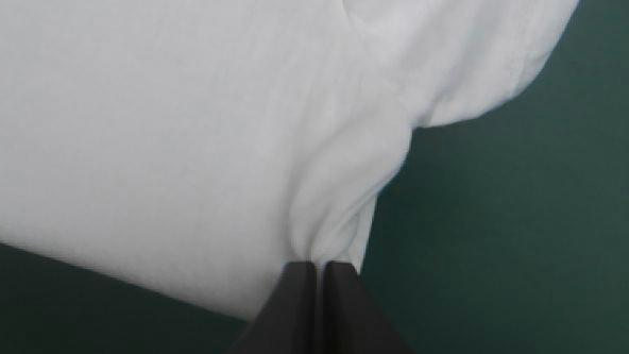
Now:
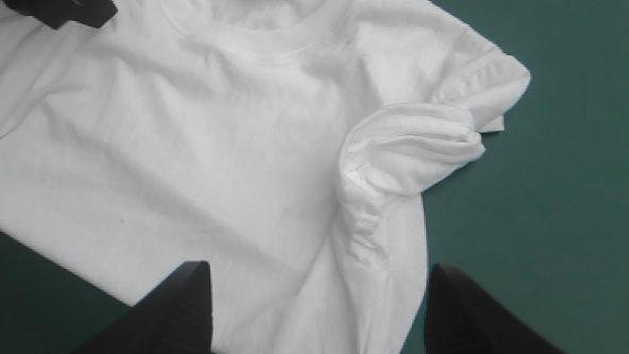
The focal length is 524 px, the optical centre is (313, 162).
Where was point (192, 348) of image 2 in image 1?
on the gripper
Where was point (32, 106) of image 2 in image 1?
out of view
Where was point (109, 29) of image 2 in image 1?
out of view
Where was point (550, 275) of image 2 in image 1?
[576, 170]
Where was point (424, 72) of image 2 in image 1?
out of view
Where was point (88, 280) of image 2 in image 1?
out of view
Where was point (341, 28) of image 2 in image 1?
out of view
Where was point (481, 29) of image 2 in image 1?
out of view
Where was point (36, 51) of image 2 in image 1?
out of view
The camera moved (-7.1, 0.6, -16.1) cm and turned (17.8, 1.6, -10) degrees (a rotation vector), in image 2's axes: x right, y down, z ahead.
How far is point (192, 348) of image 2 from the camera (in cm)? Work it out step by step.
Same point in image 1: it moves with the camera, so can't triangulate
Depth by eye ≈ 10.6 cm
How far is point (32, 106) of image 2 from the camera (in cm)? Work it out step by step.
Same point in image 1: out of view, so can't triangulate
Depth by eye ≈ 39.9 cm
